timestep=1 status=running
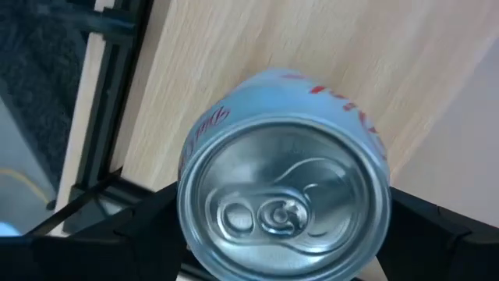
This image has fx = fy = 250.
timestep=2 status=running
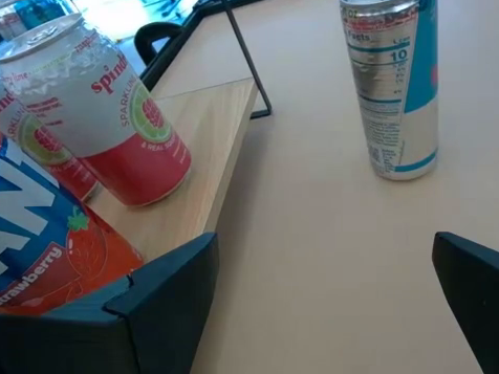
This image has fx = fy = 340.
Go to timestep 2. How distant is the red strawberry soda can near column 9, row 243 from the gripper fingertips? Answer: Around 13.3cm
